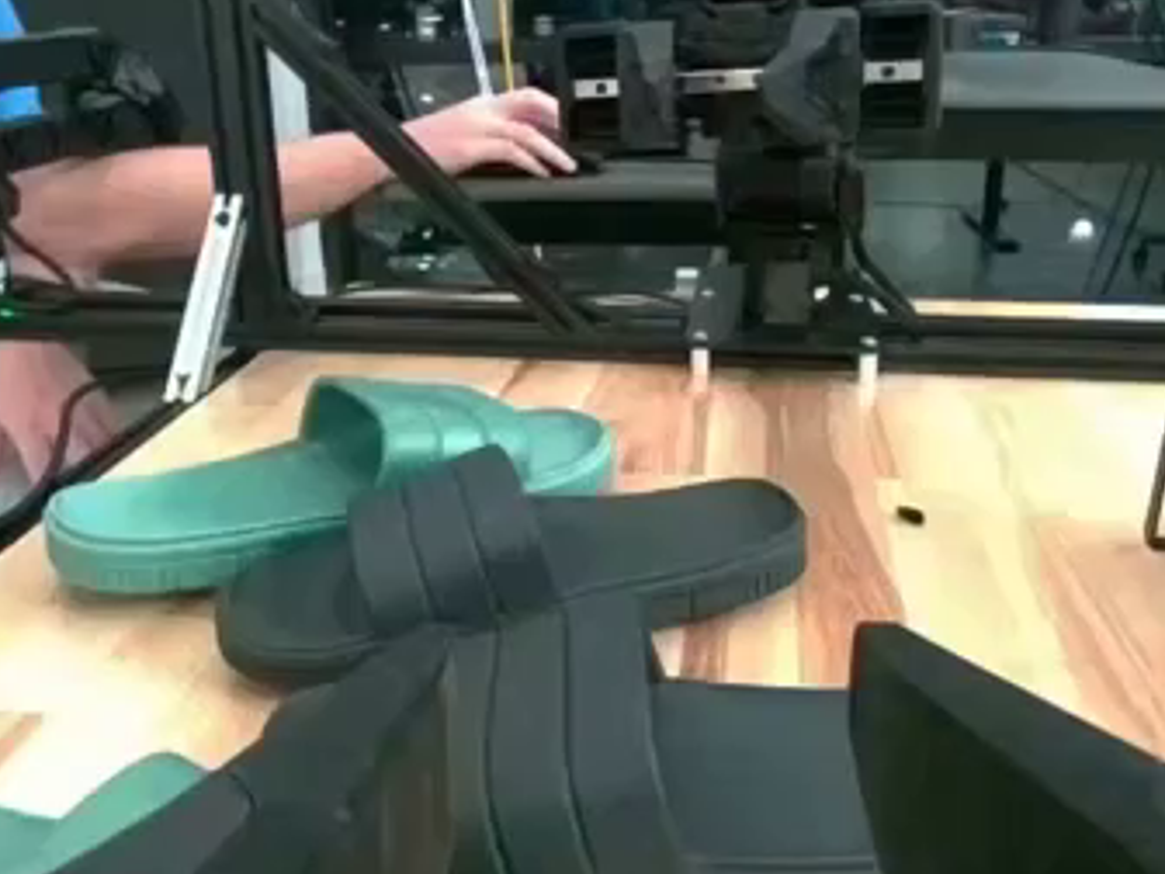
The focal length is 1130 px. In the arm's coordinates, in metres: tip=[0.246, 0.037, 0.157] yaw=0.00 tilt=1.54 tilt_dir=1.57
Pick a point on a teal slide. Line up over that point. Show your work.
Teal slide: pixel (150, 532)
Going straight down, the gripper lands: below the picture
Offset right in the picture: about -0.177 m
Offset up in the picture: about 0.316 m
Picture right, in the arm's axes = (cos(yaw), sin(yaw)) = (cos(0.00), sin(0.00)) = (1.000, 0.000)
Picture up, in the arm's axes = (-sin(yaw), cos(yaw)) = (0.000, 1.000)
Move = offset right * picture right + offset up * picture up = -0.177 * (1.000, 0.000) + 0.316 * (0.000, 1.000) = (-0.177, 0.316) m
Goal = tip + move = (0.246, 0.037) + (-0.177, 0.316) = (0.069, 0.353) m
Length of the move = sqrt((-0.177)^2 + 0.316^2) = 0.362 m
Lined up before moving (within 0.02 m)? 0.362 >= 0.02, so no
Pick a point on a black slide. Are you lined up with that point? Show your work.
Black slide: pixel (459, 556)
Going straight down, the gripper lands: below the picture
Offset right in the picture: about -0.048 m
Offset up in the picture: about 0.270 m
Picture right, in the arm's axes = (cos(yaw), sin(yaw)) = (cos(0.00), sin(0.00)) = (1.000, 0.000)
Picture up, in the arm's axes = (-sin(yaw), cos(yaw)) = (0.000, 1.000)
Move = offset right * picture right + offset up * picture up = -0.048 * (1.000, 0.000) + 0.270 * (0.000, 1.000) = (-0.048, 0.270) m
Goal = tip + move = (0.246, 0.037) + (-0.048, 0.270) = (0.198, 0.307) m
Length of the move = sqrt((-0.048)^2 + 0.270^2) = 0.274 m
Lined up (within 0.02 m)? 0.274 >= 0.02, so no
